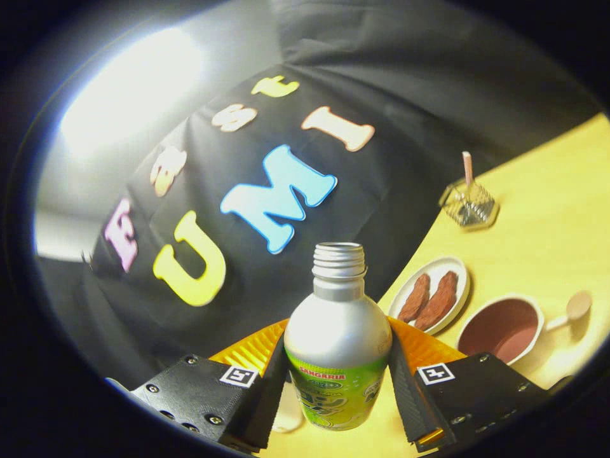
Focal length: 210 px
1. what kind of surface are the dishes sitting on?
a light wooden-looking table
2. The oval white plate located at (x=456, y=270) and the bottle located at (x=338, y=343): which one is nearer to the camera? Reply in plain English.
Between the oval white plate located at (x=456, y=270) and the bottle located at (x=338, y=343), the one closer to the camera is the bottle.
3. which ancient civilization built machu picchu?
the inca
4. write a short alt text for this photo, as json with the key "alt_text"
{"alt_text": "a gripper holding a silver and green bottle in front of a black backdrop with colorful letters"}
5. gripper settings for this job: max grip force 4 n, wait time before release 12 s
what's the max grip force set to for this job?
4 n
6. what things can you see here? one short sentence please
there's a metallic bottle in a gripper, a plate with two reddish-brown pieces of food, a pan or cup with a handle, a small wire holder and some colorful letters.
